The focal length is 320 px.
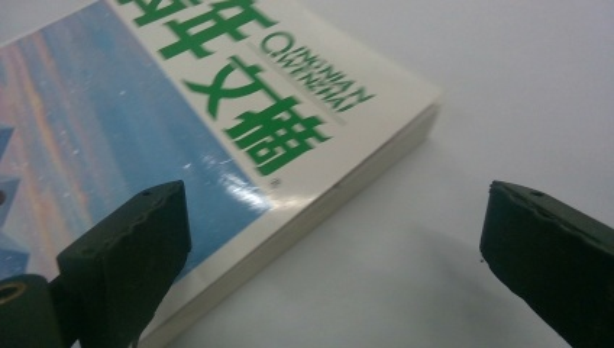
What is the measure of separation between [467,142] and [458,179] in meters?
0.018

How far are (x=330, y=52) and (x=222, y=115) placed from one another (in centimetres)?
5.7

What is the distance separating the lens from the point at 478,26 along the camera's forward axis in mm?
166

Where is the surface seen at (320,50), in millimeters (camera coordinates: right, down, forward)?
(7, -57, 145)

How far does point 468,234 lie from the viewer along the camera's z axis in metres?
0.116

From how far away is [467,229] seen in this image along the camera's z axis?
0.384 ft

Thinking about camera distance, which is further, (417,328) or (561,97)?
(561,97)

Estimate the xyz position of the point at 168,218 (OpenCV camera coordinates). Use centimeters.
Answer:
(-3.3, 1.1, 7.5)

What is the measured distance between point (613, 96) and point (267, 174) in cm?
15.5

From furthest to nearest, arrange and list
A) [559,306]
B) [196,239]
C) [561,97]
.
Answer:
[561,97] > [196,239] > [559,306]

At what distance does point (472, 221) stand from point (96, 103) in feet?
0.550

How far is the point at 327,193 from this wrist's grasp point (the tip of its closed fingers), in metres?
0.002

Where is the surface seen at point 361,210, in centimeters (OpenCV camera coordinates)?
(2.2, 1.5, 12.5)

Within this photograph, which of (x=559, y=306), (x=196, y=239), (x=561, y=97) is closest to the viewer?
(x=559, y=306)

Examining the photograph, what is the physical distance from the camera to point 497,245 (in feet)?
0.261

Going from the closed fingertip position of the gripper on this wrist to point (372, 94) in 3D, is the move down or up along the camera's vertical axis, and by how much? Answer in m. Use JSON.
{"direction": "up", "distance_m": 0.039}

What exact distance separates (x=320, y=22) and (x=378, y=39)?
3.5 centimetres

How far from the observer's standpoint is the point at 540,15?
6.51 inches

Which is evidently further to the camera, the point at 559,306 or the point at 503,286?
the point at 503,286

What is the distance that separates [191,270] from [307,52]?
4.17 inches

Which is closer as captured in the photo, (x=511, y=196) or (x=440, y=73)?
(x=511, y=196)

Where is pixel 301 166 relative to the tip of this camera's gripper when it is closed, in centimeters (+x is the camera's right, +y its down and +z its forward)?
(-1.0, -0.9, 0.4)

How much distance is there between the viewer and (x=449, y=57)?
15.8 centimetres

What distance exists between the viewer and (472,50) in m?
0.159

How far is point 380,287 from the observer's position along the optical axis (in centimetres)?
11.1

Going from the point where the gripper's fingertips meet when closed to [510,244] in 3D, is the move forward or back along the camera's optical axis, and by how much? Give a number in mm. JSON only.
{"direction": "back", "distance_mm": 36}

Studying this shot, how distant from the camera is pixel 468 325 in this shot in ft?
0.337
